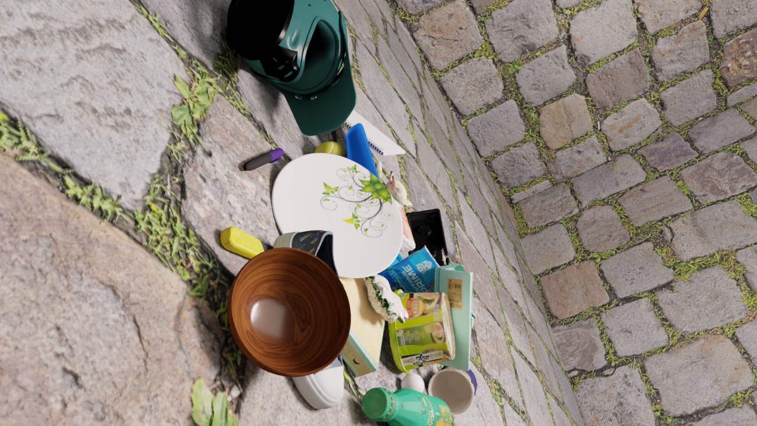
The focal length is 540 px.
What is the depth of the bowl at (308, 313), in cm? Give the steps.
Edge pixels: (288, 248), (288, 376)
True span ~ 14.9 cm
Apparent span = 376 - 248 = 128 px
Distance from the camera = focal length * true span / apparent span = 540 * 14.9 / 128 = 62.9 cm
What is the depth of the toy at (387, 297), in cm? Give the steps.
Edge pixels: (369, 276), (403, 322)
True span ~ 9.1 cm
Apparent span = sqrt((403 - 369)**2 + (322 - 276)**2) = 57 px
Distance from the camera = focal length * true span / apparent span = 540 * 9.1 / 57 = 86.2 cm
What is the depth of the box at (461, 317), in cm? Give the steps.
Edge pixels: (453, 264), (455, 368)
True span ~ 19.8 cm
Apparent span = sqrt((455 - 453)**2 + (368 - 264)**2) = 104 px
Distance from the camera = focal length * true span / apparent span = 540 * 19.8 / 104 = 102.8 cm
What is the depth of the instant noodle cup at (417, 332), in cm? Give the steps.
Edge pixels: (408, 292), (408, 372)
True span ~ 14.0 cm
Apparent span = 372 - 292 = 80 px
Distance from the camera = focal length * true span / apparent span = 540 * 14.0 / 80 = 94.5 cm
